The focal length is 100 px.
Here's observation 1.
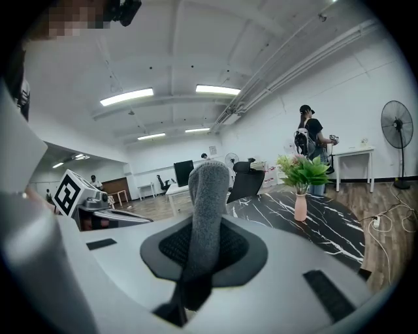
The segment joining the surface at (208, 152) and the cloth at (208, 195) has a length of 5.66m.
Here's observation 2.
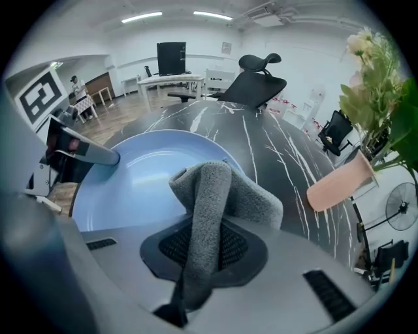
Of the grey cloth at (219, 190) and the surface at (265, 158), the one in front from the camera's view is the grey cloth at (219, 190).
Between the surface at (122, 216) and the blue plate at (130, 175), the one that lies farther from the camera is the blue plate at (130, 175).
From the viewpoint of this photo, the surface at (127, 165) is 0.15m away.
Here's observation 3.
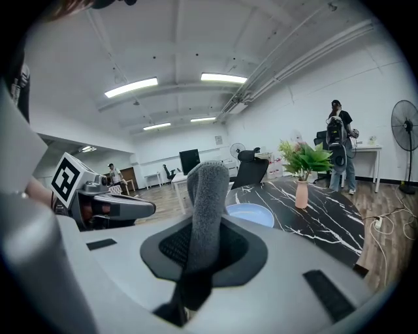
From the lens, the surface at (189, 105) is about 3.85m away.
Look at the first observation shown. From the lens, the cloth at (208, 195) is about 0.08m away.
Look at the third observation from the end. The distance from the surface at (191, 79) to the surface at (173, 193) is 2.89m.
